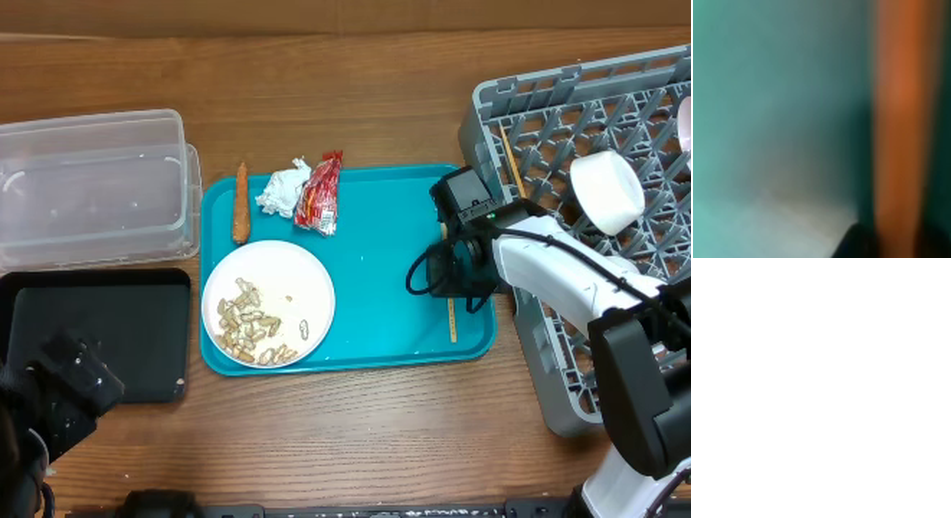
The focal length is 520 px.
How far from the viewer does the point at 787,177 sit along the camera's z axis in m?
0.10

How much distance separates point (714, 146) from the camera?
0.324ft

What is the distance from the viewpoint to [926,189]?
92mm

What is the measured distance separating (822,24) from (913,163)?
0.096 feet

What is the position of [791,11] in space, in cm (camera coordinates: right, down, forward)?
(-0.5, -1.9, 8.5)

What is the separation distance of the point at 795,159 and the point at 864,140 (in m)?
0.01

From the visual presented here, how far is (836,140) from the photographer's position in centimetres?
9.2

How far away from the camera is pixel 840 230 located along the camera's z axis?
100mm

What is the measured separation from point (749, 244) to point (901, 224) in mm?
30

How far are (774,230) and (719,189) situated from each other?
0.01 m

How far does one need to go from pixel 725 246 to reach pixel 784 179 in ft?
0.07

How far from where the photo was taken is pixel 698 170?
10.2 cm

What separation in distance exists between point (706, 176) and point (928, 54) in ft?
0.16

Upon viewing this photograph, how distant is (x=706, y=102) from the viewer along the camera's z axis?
9.5 centimetres

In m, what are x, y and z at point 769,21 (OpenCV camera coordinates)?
(-0.009, -0.018, 0.086)

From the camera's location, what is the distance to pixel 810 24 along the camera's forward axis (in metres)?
0.09

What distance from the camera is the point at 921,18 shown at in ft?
0.26

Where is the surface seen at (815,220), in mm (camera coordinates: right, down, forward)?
(-1, 17, 100)
